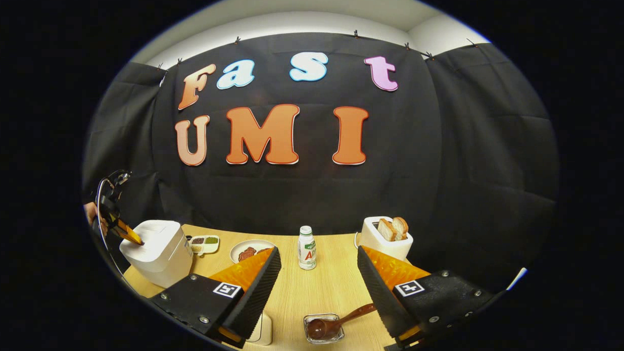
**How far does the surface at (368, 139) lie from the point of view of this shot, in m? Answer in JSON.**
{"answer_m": 0.713}

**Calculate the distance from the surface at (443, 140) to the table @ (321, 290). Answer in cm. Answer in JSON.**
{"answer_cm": 98.6}

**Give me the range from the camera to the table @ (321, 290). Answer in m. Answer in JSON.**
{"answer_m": 0.372}

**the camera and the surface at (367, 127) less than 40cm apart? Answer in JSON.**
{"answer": false}

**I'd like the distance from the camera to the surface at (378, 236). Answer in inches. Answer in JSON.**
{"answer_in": 17.2}

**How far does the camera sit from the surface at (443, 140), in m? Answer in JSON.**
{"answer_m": 0.659}

